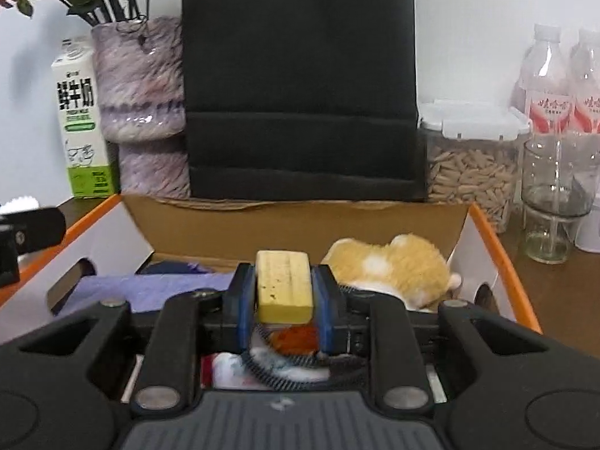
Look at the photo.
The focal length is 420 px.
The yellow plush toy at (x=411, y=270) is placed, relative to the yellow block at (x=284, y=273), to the right in this shot.
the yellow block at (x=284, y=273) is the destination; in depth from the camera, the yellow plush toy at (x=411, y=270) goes closer
